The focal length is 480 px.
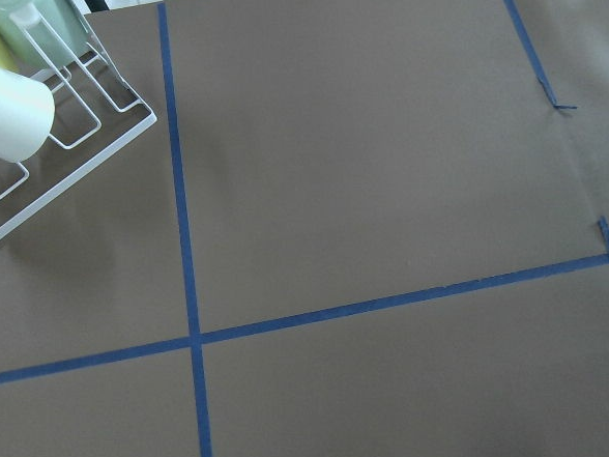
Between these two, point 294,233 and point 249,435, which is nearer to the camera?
point 249,435

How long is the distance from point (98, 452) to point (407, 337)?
0.28m

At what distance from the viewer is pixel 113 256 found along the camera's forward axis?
0.47 m

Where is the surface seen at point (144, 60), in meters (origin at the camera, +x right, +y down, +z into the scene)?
(-0.179, -0.188, 0.542)

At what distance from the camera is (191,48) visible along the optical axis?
54.6 centimetres

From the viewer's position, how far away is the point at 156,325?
44.6 centimetres

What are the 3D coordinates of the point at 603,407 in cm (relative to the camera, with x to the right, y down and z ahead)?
(25.8, 15.5, 41.0)

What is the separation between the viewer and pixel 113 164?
0.50 metres

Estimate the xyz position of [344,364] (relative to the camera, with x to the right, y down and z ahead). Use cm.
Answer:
(3.6, 12.1, 43.0)

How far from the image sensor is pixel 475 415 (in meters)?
0.41

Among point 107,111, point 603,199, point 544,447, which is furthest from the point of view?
point 107,111

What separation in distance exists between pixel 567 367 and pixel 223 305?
0.31 meters

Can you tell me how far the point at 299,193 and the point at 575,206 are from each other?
0.895ft

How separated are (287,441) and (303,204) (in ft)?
0.71

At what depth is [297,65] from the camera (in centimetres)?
53.5

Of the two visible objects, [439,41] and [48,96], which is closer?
[48,96]

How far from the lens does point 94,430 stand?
0.42 m

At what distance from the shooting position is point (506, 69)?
1.723 feet

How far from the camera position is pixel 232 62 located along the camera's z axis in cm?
53.8

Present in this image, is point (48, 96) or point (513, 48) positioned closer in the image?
point (48, 96)

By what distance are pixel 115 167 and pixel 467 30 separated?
0.42 m

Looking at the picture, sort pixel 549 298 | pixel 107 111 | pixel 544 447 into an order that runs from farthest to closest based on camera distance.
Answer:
pixel 107 111
pixel 549 298
pixel 544 447

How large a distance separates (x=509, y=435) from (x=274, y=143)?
0.35m
